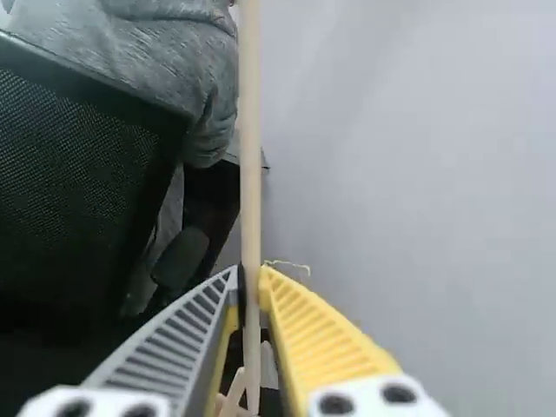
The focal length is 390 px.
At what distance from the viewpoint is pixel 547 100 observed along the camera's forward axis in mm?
711

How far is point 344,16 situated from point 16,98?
1.13m

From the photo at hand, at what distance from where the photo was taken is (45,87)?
0.42 meters

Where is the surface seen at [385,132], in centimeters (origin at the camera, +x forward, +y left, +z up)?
(110.2, -32.6, 20.0)

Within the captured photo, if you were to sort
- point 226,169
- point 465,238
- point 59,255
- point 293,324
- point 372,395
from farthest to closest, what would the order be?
1. point 226,169
2. point 465,238
3. point 59,255
4. point 293,324
5. point 372,395

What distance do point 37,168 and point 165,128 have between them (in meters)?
0.15

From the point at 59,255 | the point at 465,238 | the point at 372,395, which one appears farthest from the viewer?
the point at 465,238

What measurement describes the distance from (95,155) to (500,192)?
2.302ft

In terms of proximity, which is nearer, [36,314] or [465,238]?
[36,314]

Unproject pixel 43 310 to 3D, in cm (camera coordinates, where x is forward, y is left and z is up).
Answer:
(55.9, 31.7, -15.0)

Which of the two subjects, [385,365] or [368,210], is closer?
[385,365]

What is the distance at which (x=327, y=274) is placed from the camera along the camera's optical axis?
121.5 centimetres

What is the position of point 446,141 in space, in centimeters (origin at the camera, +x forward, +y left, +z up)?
(90.1, -40.6, 14.3)

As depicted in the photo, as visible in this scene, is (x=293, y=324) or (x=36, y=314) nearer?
(x=293, y=324)

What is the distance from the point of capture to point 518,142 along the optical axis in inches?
29.23

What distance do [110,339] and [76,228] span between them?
0.21m

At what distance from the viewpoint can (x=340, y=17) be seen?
4.257 ft

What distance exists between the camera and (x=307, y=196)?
1377 millimetres

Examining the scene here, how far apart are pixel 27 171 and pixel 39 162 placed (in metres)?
0.02

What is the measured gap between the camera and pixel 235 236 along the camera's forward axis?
4.924ft

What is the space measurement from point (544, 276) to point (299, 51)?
3.381ft

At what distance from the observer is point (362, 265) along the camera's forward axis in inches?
42.03

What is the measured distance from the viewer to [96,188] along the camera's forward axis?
477 millimetres
